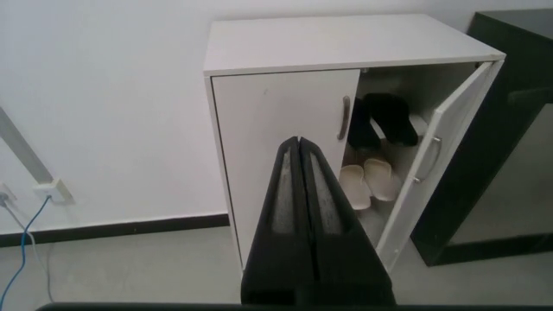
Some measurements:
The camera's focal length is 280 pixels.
Operator: Check: the spot at pixel (138,213) nearer than 56cm to camera? Write 1 for yes and 0 for no.
Robot: 0
Operator: which is deeper the spot at pixel (47,242) or the spot at pixel (80,62)
Reply in plain English.
Robot: Farther: the spot at pixel (47,242)
Operator: please estimate depth for the spot at pixel (123,251)
Reply in plain English.
Robot: The depth is 106.3cm.
Operator: Need depth of the spot at pixel (513,37) from the camera. Reply in plain English.
Robot: 63.2cm from the camera.
Operator: How far back from the lens is the spot at pixel (221,266)? Reply in plain English.
Robot: The camera is 103.2cm from the spot at pixel (221,266).
